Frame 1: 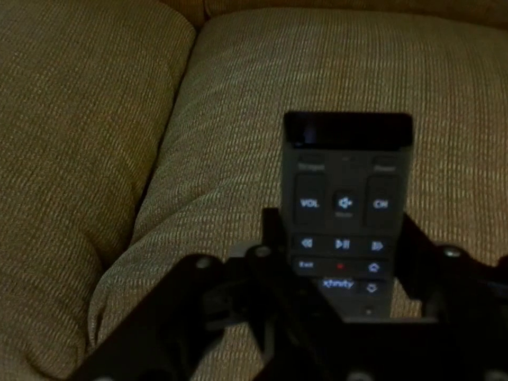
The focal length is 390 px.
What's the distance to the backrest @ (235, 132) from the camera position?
Maybe 35.5 centimetres.
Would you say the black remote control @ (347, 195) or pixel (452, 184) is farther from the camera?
It's pixel (452, 184).
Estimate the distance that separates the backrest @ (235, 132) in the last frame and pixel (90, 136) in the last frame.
13.3 centimetres
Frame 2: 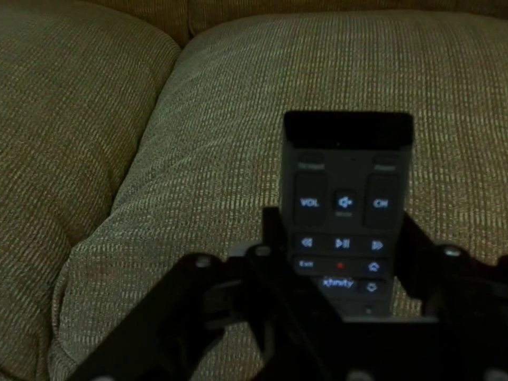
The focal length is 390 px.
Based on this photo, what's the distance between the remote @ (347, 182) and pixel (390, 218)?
About 2.1 centimetres.
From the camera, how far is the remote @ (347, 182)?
13.8 centimetres, roughly.
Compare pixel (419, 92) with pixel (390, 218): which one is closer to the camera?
Pixel (390, 218) is closer.
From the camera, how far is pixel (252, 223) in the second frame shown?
About 26.9 centimetres from the camera.
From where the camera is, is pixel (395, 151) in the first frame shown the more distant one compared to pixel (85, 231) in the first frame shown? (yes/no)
No.
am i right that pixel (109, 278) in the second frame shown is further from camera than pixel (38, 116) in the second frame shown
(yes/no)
No.
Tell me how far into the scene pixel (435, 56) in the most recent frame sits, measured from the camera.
33.4 centimetres.
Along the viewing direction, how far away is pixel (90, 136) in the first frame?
Estimated at 35.7 centimetres.
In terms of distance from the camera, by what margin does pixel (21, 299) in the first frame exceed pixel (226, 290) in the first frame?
18.7 centimetres farther.
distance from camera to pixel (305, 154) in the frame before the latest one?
I'd estimate 13.5 centimetres.
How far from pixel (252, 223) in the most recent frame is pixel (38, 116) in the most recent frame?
Somewhere around 22.4 centimetres.
